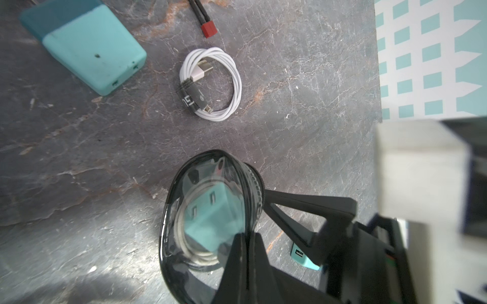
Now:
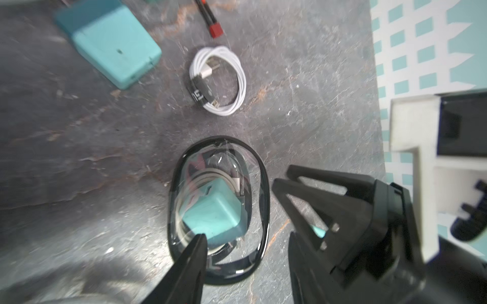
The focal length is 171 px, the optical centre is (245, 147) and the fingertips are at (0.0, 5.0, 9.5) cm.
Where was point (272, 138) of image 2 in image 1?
[269, 143]
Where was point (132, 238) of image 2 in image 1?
[117, 255]
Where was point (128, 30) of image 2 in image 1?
[107, 31]
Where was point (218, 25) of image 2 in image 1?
[211, 24]
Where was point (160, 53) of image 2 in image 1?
[145, 56]
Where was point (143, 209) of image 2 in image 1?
[129, 224]
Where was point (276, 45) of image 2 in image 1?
[274, 43]
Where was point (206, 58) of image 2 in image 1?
[198, 60]
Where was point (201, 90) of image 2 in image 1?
[192, 95]
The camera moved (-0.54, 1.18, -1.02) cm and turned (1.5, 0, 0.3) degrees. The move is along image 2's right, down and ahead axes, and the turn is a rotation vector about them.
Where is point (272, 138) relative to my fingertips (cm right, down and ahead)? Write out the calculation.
In image 1: (269, 143)
Lens distortion: small
Corrected for the turn = (269, 143) rotated by (-1.5, 0, -0.3) degrees = (269, 147)
Shift in y = 147 − 138 = 9 px, too small to triangulate
Depth by eye ≈ 23.1 cm
Right of the camera = (x − centre x) × depth ÷ focal length = (272 − 245) × 23.1 ÷ 171 = 3.6 cm
Down from the camera = (y − centre y) × depth ÷ focal length = (138 − 147) × 23.1 ÷ 171 = -1.2 cm
From the fingertips = (right, down, depth) − fingertips = (3.6, -1.2, 23.1) − (0.0, 5.0, 9.5) = (3.6, -6.2, 13.6) cm
Between the fingers? no
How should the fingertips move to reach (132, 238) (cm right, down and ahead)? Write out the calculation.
In image 1: (117, 255)
Lens distortion: small
Corrected for the turn = (117, 255) rotated by (-1.5, 0, -0.3) degrees = (115, 262)
Shift in y = 262 − 238 = 24 px
Pixels from centre = 262 − 147 = 115 px
Depth = (focal length × move down − pixels from centre × move ahead) ÷ shift = (171 × 1.18 − 115 × (-1.02)) ÷ 24 = (201.78 − (-117.3)) ÷ 24 = 319.08 ÷ 24 = 13.3 cm
Right of the camera ≈ -8.8 cm
Down from the camera ≈ 6.6 cm
From the fingertips = (right, down, depth) − fingertips = (-8.8, 6.6, 13.3) − (0.0, 5.0, 9.5) = (-8.8, 1.6, 3.8) cm
Between the fingers? no
